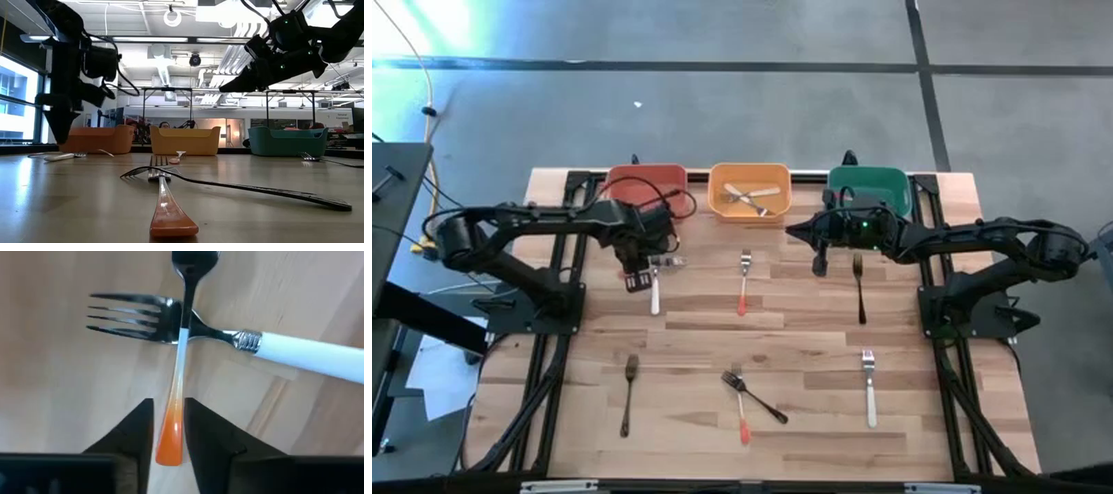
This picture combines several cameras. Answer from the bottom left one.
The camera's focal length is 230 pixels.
sideways move needed to align with the red-handled fork at (177, 375)? Reply in plain English. -> It comes to 0.3 cm right.
In the approach direction, what's the distance between the fingertips and the red-handled fork at (177, 375)? Reply in plain English. -> About 0.8 cm.
As viewed from the wrist camera, by how much is the white-handled fork at (261, 346) above or below the gripper's line? Reply in plain English. -> The white-handled fork at (261, 346) is 2.6 cm up.
what sideways move puts the gripper in line with the white-handled fork at (261, 346)? Reply in plain English. -> Maybe 4.8 cm right.
How much approach distance remains between the fingertips and the white-handled fork at (261, 346)? Reply in plain English. -> Close to 1.8 cm.
